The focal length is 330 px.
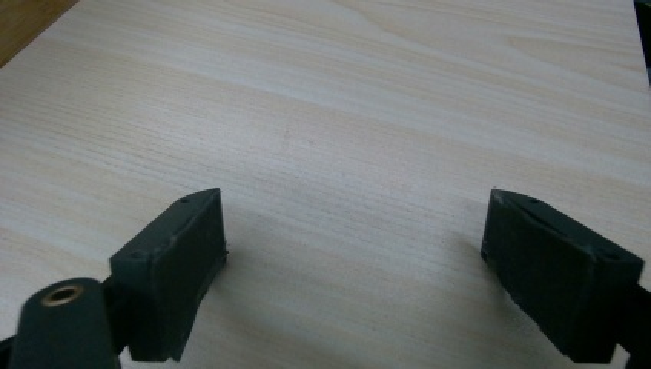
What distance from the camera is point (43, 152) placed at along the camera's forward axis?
123 millimetres

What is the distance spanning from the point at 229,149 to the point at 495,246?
0.306 feet

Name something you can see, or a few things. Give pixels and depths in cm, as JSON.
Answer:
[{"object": "box", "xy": [23, 19], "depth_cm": 14.7}]

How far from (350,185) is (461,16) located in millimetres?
111

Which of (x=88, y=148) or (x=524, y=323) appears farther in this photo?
(x=88, y=148)

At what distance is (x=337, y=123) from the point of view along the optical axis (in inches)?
5.15

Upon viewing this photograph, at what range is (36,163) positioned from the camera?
0.121 meters

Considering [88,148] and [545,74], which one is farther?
[545,74]

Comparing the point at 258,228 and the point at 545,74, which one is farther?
the point at 545,74

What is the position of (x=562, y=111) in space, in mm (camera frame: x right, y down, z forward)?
(97, -30, 135)

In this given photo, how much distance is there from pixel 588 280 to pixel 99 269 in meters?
0.127

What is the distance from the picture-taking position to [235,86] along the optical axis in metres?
0.140

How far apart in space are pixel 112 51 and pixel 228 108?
6.6cm

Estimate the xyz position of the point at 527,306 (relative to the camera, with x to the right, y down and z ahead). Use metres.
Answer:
(0.047, 0.028, 0.076)

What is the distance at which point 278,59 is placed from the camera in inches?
5.82

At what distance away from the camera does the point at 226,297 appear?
0.327 feet

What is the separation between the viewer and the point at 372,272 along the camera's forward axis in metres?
0.104

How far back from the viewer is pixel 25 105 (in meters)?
0.134
